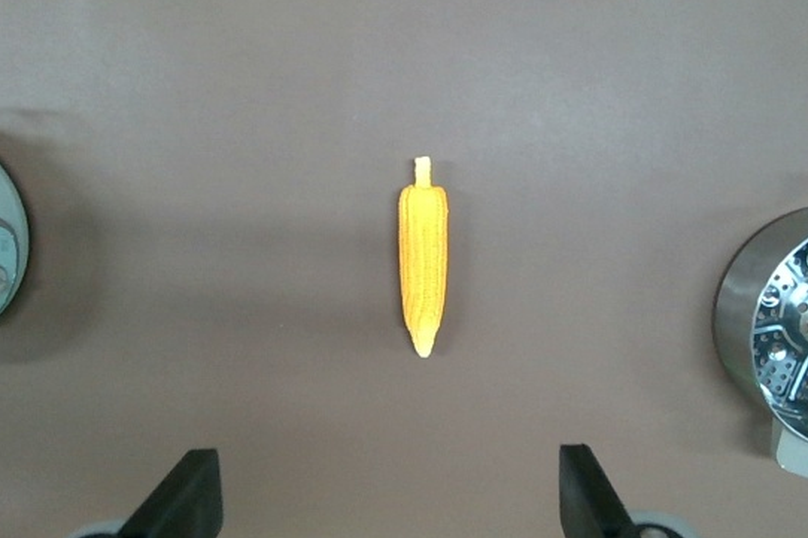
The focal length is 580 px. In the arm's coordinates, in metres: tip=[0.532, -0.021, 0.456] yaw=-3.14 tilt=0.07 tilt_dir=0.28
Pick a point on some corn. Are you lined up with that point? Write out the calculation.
Corn: at (422, 255)
Where the gripper would land: (442, 245)
Gap right in the picture ≈ -0.020 m
Gap up in the picture ≈ -0.008 m
Picture right, in the arm's axes = (cos(yaw), sin(yaw)) = (cos(-3.14), sin(-3.14)) = (-1.000, -0.002)
Picture up, in the arm's axes = (-sin(yaw), cos(yaw)) = (0.002, -1.000)
Move = gap right × picture right + gap up × picture up = -0.020 × (-1.000, -0.002) + (-0.008) × (0.002, -1.000) = (0.020, 0.008) m
Target = tip + move = (0.532, -0.021) + (0.020, 0.008) = (0.552, -0.013) m
Length of the move = √(0.020² + 0.008²) = 0.022 m
Lined up (within 0.02 m)? 0.022 ≥ 0.02, so no
